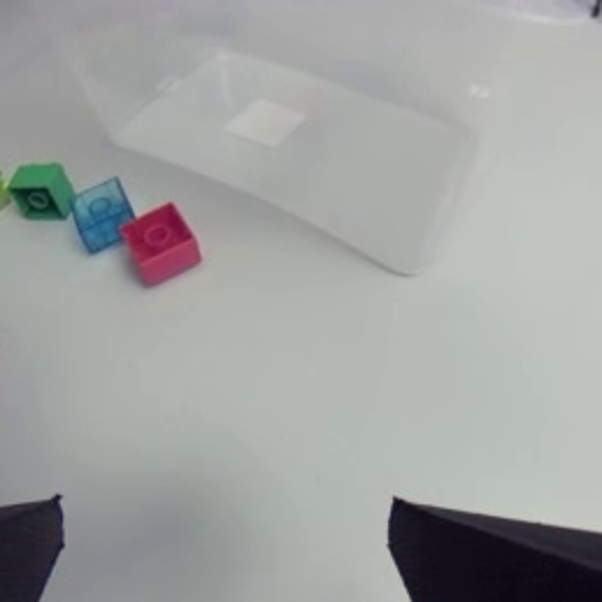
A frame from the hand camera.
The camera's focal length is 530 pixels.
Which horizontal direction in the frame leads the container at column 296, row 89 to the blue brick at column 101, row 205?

Left.

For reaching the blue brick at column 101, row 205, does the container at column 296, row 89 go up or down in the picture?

Down.

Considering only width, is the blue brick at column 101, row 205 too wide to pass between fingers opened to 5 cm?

Nope.

